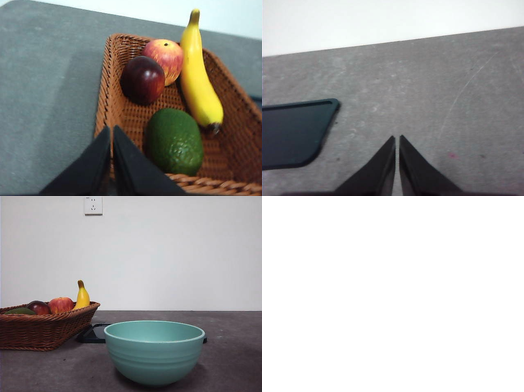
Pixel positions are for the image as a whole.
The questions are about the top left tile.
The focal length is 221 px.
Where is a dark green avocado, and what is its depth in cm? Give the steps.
Pixel: (174, 141)
Opposite edges: (144, 137), (202, 144)
Size in the image = √((202 − 144)² + (144 − 137)²) = 58 px
Real size ≈ 6.0 cm
Distance from the camera = focal length × real size ÷ size in the image = 221 × 6.0 ÷ 58 = 22.9 cm
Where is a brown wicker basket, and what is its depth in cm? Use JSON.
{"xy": [108, 88], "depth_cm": 25.4}
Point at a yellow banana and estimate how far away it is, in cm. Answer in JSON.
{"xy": [198, 79], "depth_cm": 33.3}
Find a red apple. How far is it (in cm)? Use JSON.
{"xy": [164, 57], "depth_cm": 33.7}
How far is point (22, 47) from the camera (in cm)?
42.3
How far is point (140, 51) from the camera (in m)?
0.41
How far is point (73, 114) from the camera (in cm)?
29.6
